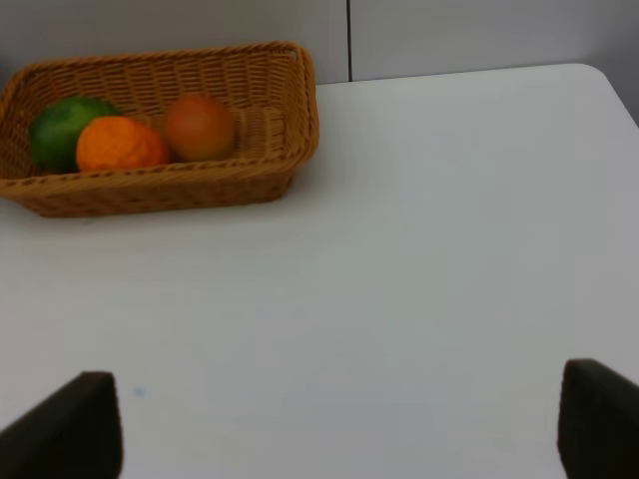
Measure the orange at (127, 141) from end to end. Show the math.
True span: about 6.7 cm
Edge pixels: (77, 145), (161, 139)
Span in the image = sqrt((161 - 77)^2 + (145 - 139)^2) = 84 px
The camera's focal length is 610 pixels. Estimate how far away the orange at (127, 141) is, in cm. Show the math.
Distance from the camera = focal length * true span / span in the image = 610 * 6.7 / 84 = 48.7 cm
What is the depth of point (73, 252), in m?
0.52
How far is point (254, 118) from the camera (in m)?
0.61
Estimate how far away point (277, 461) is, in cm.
38.4
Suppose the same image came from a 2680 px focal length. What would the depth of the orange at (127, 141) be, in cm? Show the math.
Distance from the camera = focal length * true span / span in the image = 2680 * 6.7 / 84 = 213.8 cm
